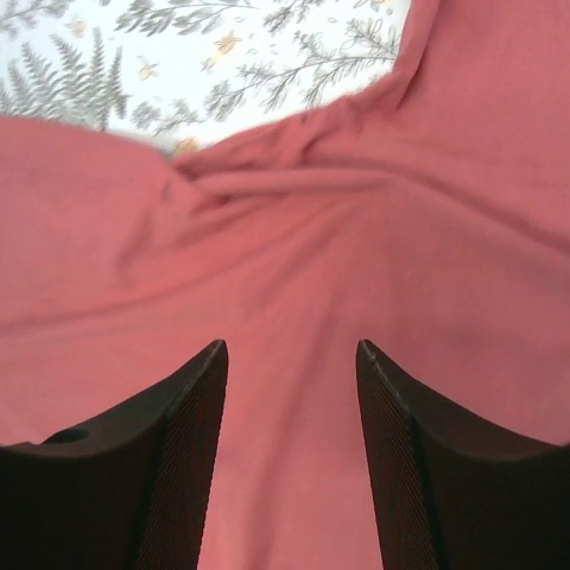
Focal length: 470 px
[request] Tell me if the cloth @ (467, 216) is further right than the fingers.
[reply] Yes
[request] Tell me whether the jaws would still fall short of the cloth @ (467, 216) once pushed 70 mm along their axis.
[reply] Yes
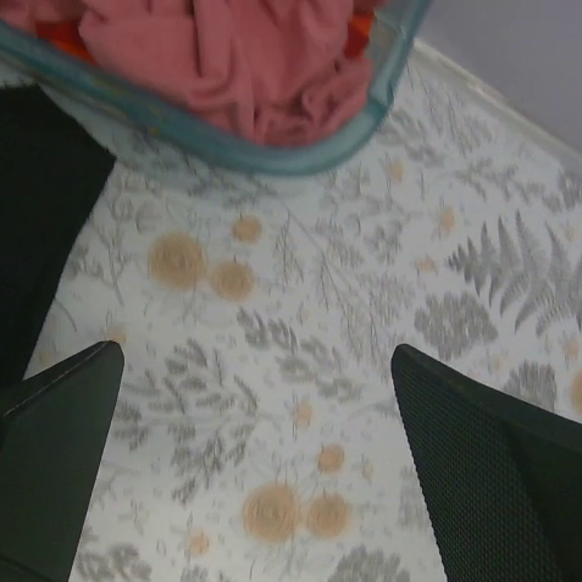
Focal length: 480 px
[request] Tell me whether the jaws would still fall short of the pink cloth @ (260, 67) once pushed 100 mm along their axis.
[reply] Yes
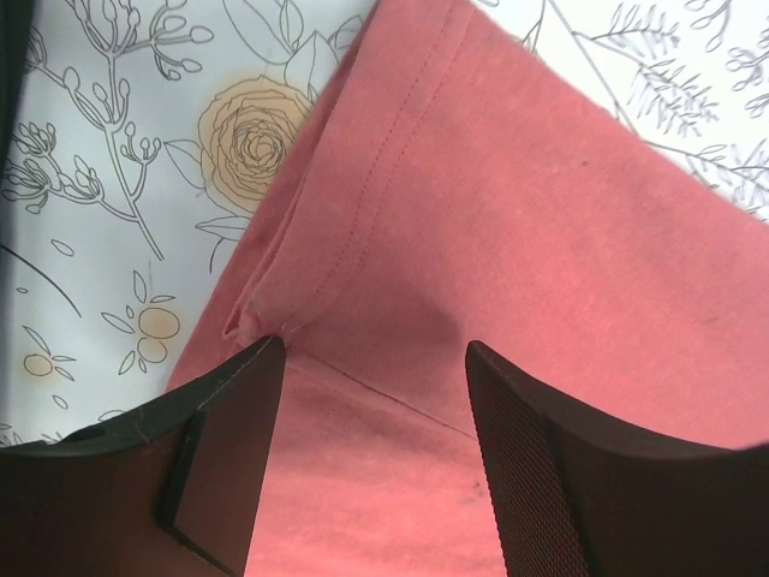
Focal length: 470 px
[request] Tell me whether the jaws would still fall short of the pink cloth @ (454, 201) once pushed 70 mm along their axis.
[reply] No
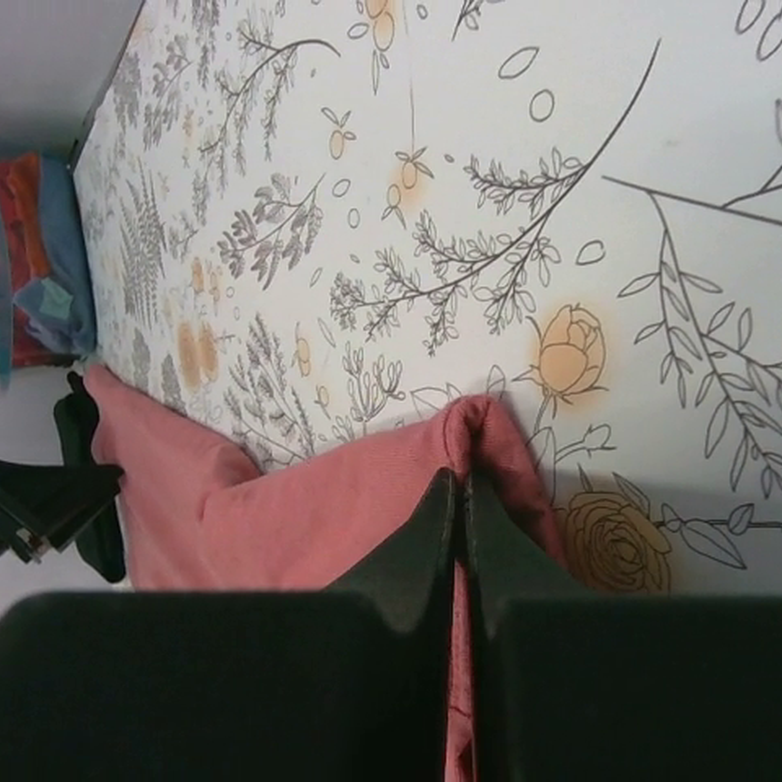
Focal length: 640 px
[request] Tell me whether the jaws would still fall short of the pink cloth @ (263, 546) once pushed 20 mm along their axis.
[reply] Yes
